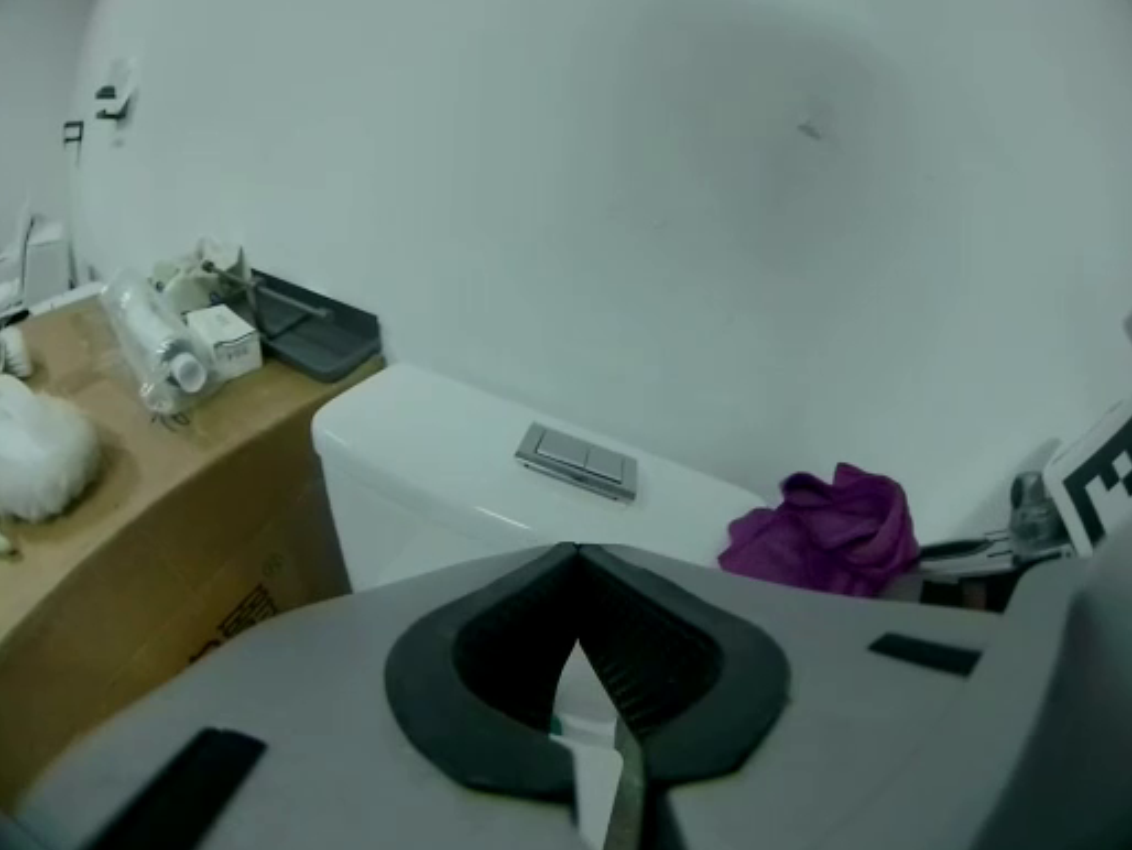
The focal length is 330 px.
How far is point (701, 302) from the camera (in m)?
0.32
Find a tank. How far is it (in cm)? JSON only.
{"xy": [419, 461], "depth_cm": 20.1}
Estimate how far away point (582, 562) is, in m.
0.10
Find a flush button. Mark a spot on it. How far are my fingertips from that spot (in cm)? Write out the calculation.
Where the fingertips would meet: at (595, 533), depth ≈ 11.0 cm
Flush button: at (580, 461), depth ≈ 23.1 cm
Ahead = object depth - fingertip depth = 23.1 - 11.0 = 12.1 cm
Right of the fingertips ≈ -0.3 cm
Down from the fingertips ≈ 0.4 cm
Straight-line distance = √(ahead² + right² + down²) = √(12.1² + (-0.3)² + 0.4²) = 12.1 cm
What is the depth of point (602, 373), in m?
0.37
